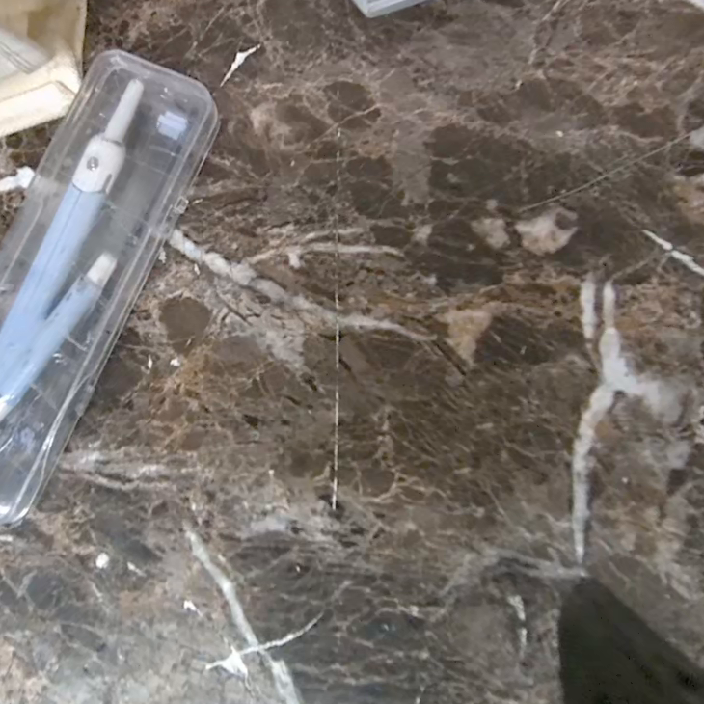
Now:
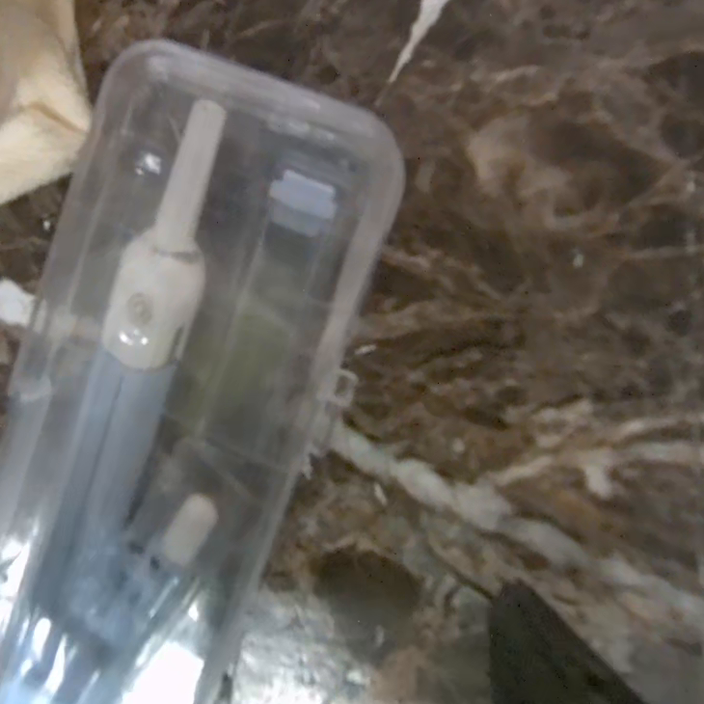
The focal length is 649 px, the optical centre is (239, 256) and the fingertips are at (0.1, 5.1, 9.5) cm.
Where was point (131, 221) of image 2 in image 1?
[94, 129]
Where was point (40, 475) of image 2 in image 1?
[28, 250]
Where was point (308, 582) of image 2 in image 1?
[157, 314]
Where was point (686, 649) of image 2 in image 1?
[327, 338]
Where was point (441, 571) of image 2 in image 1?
[221, 305]
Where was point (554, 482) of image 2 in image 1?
[275, 261]
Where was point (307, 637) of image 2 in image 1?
[152, 343]
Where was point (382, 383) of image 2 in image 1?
[203, 216]
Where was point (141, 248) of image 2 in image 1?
[97, 138]
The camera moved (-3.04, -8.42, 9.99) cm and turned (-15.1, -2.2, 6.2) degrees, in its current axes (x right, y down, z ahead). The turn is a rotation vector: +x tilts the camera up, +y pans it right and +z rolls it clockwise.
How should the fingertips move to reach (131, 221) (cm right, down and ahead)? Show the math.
Same point in image 1: (94, 129)
Lens distortion: small
Without the rotation = (94, 129) rotated by (15.1, 2.2, -6.2) degrees = (85, -43)
Disparity in y = -43 - 221 = -264 px
Pixels from centre = -43 - 256 = -299 px
Depth = (focal length * move down - pixels from centre * move ahead) / disparity = (649 * (-8.42) - (-299) * 9.99) / (-264) = (-5464.58 - (-2987.01)) / (-264) = -2477.57 / (-264) = 9.4 cm
Right of the camera = (x - centre x) * depth / focal length = (131 - 239) * 9.4 / 649 = -1.6 cm
Down from the camera = (y - centre y) * depth / focal length = (221 - 256) * 9.4 / 649 = -0.5 cm
From the fingertips = (right, down, depth) - fingertips = (-1.6, -0.5, 9.4) - (0.1, 5.1, 9.5) = (-1.7, -5.6, -0.1) cm
Between the fingers? no
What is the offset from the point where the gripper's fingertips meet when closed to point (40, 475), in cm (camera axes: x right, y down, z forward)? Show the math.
Same point in image 1: (28, 250)
Lens distortion: small
Without the rotation = (28, 250) rotated by (15.1, 2.2, -6.2) degrees = (40, 98)
Disparity in y = 98 - 475 = -377 px
Pixels from centre = 98 - 256 = -158 px
Depth = (focal length * move down - pixels from centre * move ahead) / disparity = (649 * (-8.42) - (-158) * 9.99) / (-377) = (-5464.58 - (-1578.42)) / (-377) = -3886.16 / (-377) = 10.3 cm
Right of the camera ≈ -3.2 cm
Down from the camera ≈ 3.3 cm
From the fingertips = (right, down, depth) - fingertips = (-3.2, 3.3, 10.3) - (0.1, 5.1, 9.5) = (-3.3, -1.8, 0.8) cm
Between the fingers? maybe
